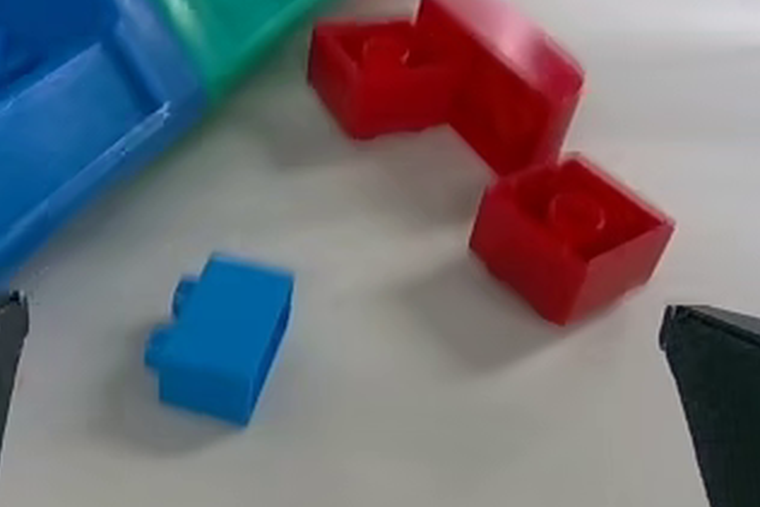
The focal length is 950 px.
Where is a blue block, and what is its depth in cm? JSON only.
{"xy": [224, 340], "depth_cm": 18.5}
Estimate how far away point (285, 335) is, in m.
0.208
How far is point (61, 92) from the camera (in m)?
0.192
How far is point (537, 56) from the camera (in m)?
0.245
